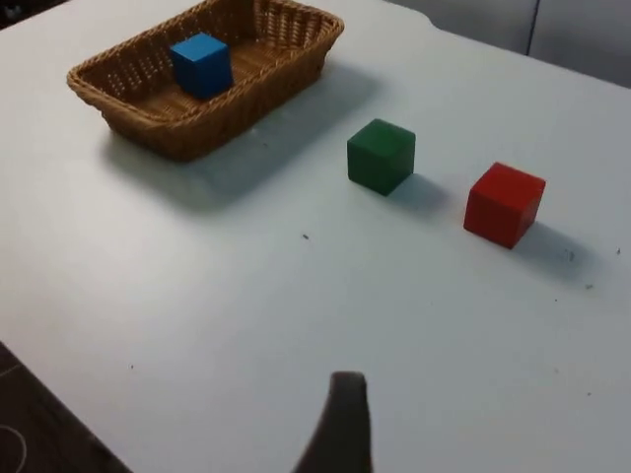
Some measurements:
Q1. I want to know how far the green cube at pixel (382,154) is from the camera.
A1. About 57.6 cm

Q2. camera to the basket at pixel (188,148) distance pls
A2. About 64.1 cm

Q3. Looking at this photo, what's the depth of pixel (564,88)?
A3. About 72.3 cm

